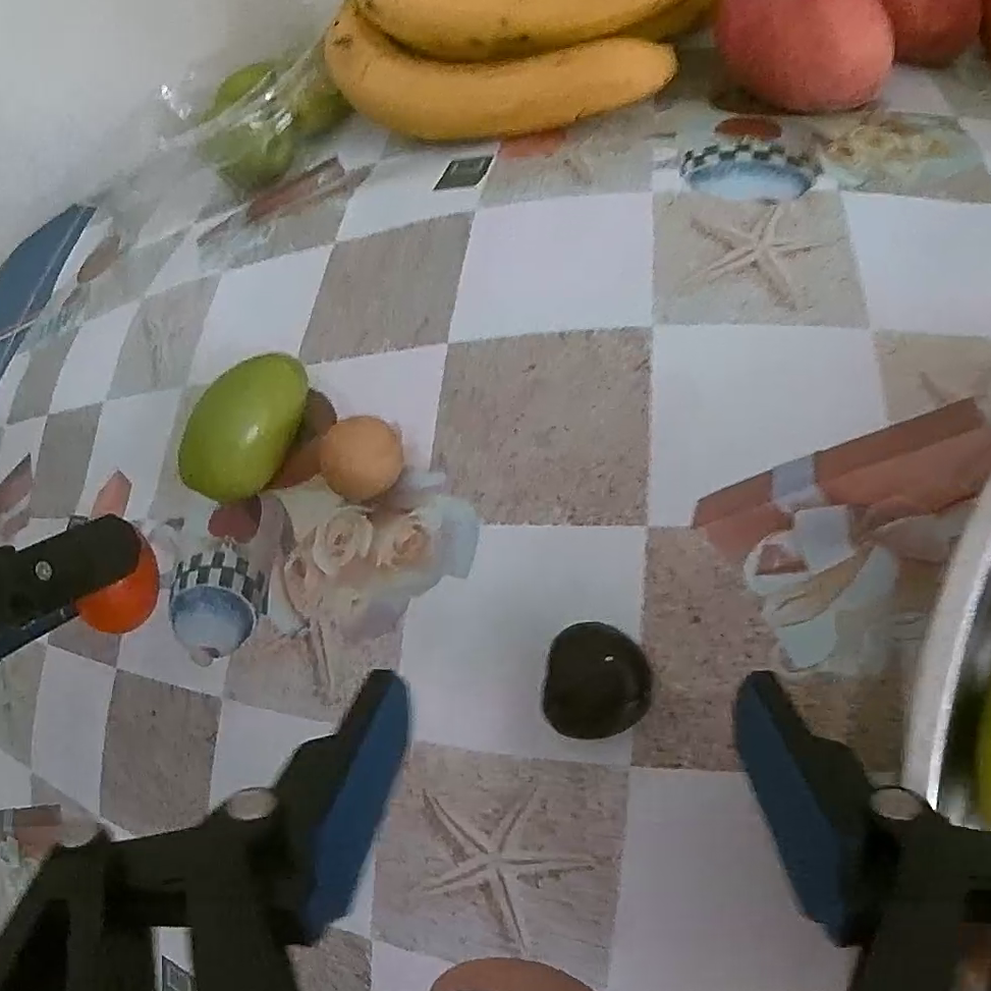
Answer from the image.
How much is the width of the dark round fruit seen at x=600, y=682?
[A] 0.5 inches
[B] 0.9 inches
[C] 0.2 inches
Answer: B
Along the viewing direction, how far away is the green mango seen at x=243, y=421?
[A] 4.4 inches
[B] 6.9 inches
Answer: B
